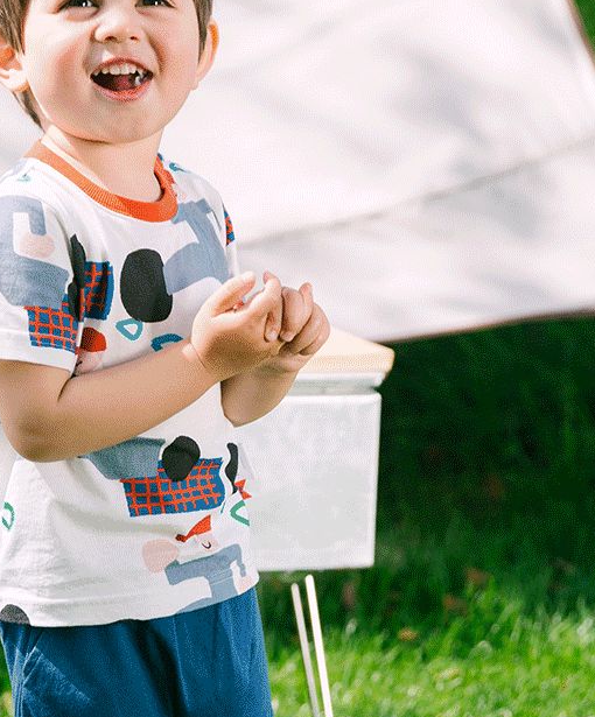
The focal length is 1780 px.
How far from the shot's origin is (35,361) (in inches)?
75.1

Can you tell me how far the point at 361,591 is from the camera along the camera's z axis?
420 centimetres

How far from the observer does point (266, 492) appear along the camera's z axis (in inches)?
118

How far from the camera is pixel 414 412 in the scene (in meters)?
5.48

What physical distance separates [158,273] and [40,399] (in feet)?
0.71

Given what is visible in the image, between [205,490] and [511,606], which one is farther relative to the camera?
[511,606]

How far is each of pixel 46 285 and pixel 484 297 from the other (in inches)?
92.1

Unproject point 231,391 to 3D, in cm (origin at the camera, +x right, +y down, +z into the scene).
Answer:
(-8, 4, 213)

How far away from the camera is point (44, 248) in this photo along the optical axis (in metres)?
1.95

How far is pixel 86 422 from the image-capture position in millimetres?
1936

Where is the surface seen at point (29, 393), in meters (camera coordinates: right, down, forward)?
(-0.29, 0.04, 1.92)

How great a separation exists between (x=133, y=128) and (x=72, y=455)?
0.37 meters

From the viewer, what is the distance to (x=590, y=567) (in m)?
4.42

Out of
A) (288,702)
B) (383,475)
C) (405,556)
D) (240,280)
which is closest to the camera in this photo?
(240,280)

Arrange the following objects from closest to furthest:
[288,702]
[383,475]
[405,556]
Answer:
[288,702]
[405,556]
[383,475]

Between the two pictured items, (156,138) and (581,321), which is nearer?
(156,138)

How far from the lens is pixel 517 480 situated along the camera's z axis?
16.5 feet

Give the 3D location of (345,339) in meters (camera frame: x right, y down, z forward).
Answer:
(0.08, -0.03, 3.10)

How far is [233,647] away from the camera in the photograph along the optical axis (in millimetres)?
2115

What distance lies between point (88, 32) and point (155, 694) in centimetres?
76

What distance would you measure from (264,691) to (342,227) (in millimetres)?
2088

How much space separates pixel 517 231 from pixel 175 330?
7.81 feet

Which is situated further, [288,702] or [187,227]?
[288,702]
